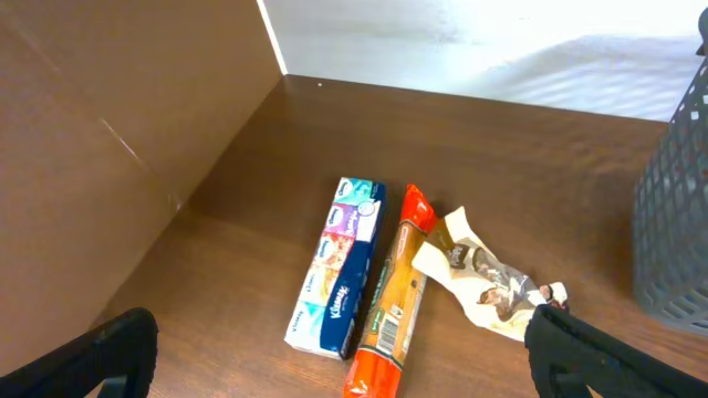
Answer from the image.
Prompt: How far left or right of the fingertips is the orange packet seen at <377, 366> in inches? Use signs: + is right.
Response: 1.0

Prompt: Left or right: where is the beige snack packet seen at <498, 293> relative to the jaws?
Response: right

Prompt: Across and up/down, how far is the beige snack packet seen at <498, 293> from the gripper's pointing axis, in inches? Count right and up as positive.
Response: 7.2, -9.4

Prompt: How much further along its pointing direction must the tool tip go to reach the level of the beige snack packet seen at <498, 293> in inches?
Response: 11.3

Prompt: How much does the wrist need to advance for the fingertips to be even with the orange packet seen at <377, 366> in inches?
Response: 8.4

